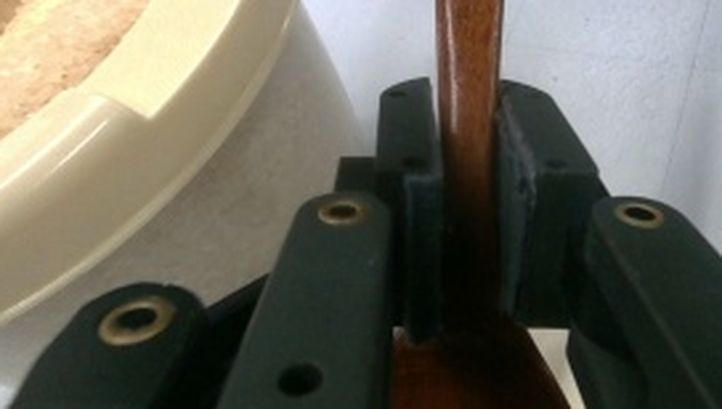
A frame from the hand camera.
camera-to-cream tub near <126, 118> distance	12.2 cm
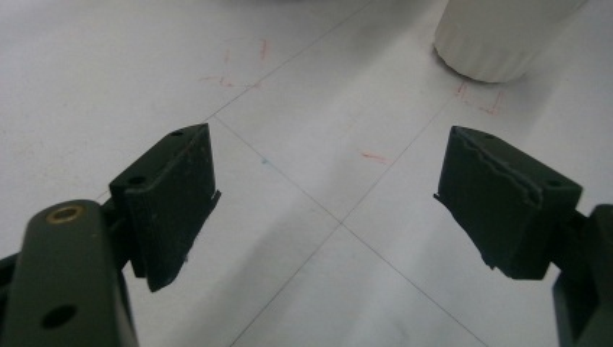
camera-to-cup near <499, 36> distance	16.6 cm
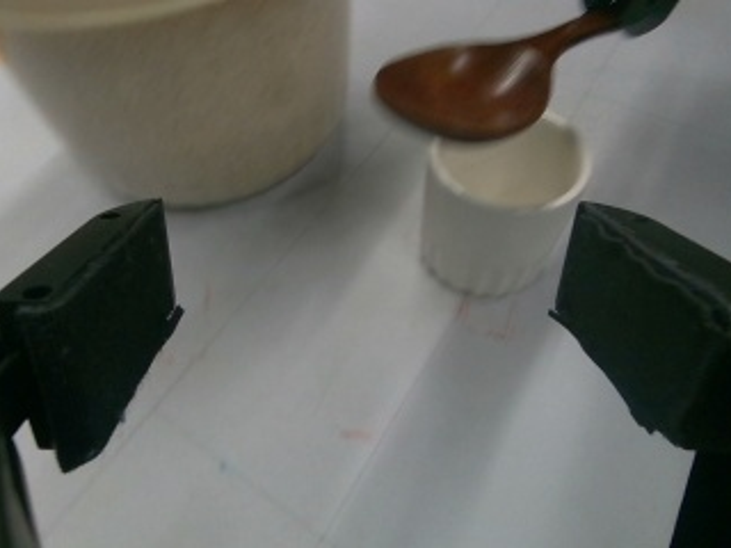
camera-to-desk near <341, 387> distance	22.4 cm
